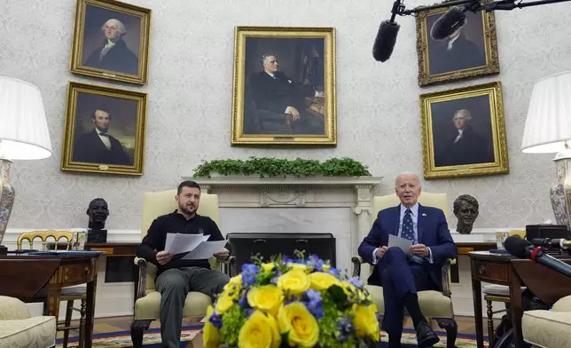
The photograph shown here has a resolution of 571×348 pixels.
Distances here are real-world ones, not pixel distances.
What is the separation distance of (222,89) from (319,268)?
198 inches

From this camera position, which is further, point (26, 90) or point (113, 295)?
point (113, 295)

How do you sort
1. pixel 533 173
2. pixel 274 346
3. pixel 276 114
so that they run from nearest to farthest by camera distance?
pixel 274 346
pixel 533 173
pixel 276 114

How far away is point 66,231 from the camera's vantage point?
452 centimetres

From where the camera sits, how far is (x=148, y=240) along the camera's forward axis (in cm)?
331

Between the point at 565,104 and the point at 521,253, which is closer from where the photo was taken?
the point at 521,253

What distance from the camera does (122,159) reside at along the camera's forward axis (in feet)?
18.0

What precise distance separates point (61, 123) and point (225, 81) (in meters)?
2.28

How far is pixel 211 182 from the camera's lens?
539cm

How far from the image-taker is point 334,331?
1173 mm

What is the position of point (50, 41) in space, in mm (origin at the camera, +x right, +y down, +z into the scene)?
(-3056, -1727, 5309)

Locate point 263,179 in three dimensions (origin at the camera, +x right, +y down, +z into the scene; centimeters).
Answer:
(-29, 8, 542)

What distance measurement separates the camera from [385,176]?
5.79 metres

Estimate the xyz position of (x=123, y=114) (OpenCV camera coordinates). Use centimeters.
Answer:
(-221, -81, 557)

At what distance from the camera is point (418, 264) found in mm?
3051

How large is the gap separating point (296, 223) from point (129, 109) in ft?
9.11

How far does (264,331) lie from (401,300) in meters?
1.76

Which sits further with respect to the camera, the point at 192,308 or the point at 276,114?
the point at 276,114

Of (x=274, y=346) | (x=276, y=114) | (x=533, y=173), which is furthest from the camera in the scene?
(x=276, y=114)

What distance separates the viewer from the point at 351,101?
605cm

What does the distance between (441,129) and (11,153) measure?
16.1 feet

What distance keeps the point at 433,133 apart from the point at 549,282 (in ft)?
12.0

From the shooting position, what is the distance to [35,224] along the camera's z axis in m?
4.96
